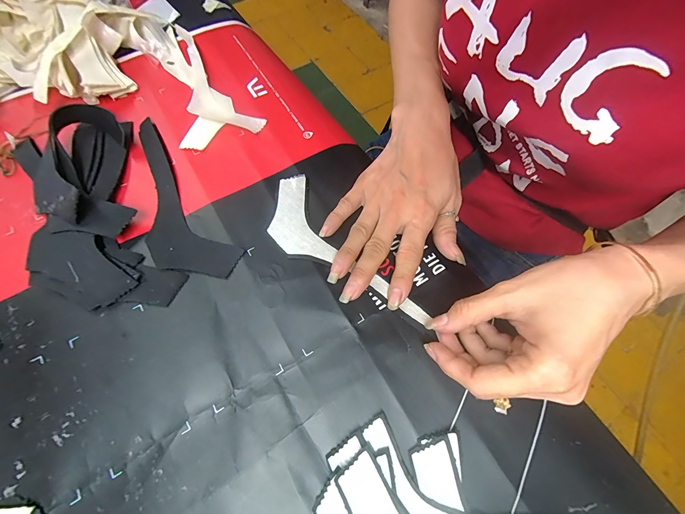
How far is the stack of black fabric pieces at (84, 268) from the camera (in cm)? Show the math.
Opposite edges: (32, 236), (138, 284)
True size ≈ 9.2 cm
Apparent size = √((138 - 32)² + (284 - 236)²) = 116 px
Focal length ≈ 300 px
Depth = focal length · true size / apparent size = 300 · 9.2 / 116 = 23.8 cm
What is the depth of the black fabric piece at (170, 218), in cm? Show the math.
Opposite edges: (139, 127), (235, 266)
True size ≈ 14.9 cm
Apparent size = √((235 - 139)² + (266 - 127)²) = 169 px
Depth = focal length · true size / apparent size = 300 · 14.9 / 169 = 26.4 cm
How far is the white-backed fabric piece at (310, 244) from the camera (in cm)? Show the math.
Opposite edges: (291, 176), (426, 325)
True size ≈ 16.9 cm
Apparent size = √((426 - 291)² + (325 - 176)²) = 201 px
Depth = focal length · true size / apparent size = 300 · 16.9 / 201 = 25.2 cm
